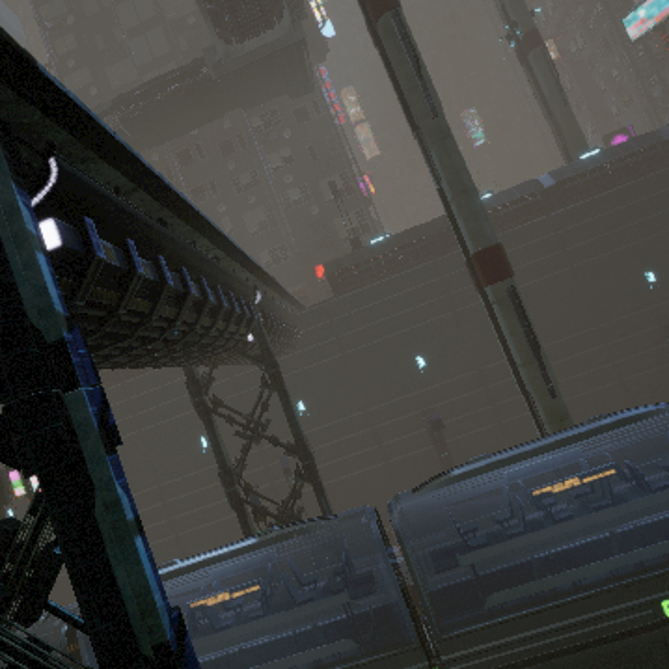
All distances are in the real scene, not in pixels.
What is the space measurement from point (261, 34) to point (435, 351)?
19.3 meters

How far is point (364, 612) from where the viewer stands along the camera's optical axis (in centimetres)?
1606

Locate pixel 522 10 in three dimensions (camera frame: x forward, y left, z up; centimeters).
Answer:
(3487, -1018, 1799)

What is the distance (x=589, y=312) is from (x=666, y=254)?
440 cm

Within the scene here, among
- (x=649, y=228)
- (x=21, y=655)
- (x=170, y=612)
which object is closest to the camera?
(x=21, y=655)

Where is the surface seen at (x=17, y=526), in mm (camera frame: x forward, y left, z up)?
(5770, 3278, -1985)

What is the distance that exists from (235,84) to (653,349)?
86.8ft

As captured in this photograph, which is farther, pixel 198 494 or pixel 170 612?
pixel 198 494

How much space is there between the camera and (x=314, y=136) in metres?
43.7

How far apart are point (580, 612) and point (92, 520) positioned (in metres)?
12.0

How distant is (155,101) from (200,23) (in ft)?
48.7

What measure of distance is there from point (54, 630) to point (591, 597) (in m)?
30.1

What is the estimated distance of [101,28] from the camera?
147 feet

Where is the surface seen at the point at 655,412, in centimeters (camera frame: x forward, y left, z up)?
(1452, -713, -179)

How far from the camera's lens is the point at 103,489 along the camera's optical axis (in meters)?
5.42

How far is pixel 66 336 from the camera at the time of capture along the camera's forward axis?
553 cm

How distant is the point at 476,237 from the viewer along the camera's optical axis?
18.5 meters

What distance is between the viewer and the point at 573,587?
50.6 feet

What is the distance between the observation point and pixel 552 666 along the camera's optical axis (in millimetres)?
13372

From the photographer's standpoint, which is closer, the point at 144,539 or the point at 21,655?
the point at 21,655

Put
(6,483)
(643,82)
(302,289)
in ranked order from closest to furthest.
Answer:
(6,483), (302,289), (643,82)

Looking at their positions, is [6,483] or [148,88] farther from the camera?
[148,88]

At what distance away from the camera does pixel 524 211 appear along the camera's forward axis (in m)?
31.9
